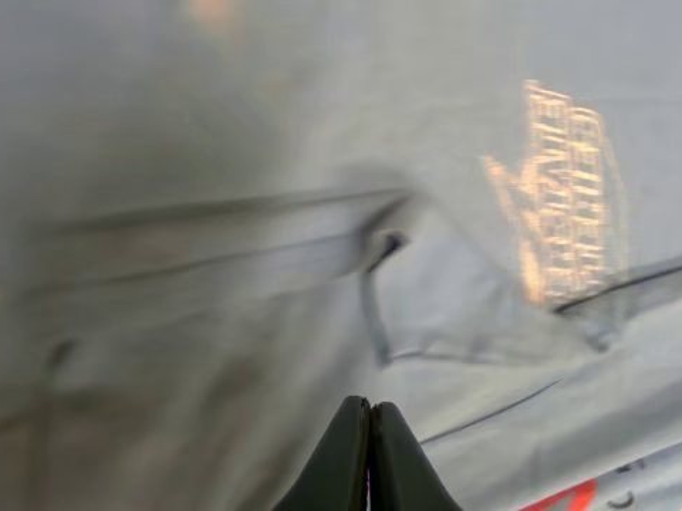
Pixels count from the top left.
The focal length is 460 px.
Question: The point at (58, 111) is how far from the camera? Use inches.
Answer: Around 5.9 inches.

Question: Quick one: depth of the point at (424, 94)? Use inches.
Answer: Around 6.7 inches.

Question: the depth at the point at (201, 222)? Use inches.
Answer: Around 6.5 inches.

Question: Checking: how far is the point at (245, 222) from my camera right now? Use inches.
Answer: Around 6.6 inches.

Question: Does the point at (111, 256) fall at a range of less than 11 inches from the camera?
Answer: Yes.

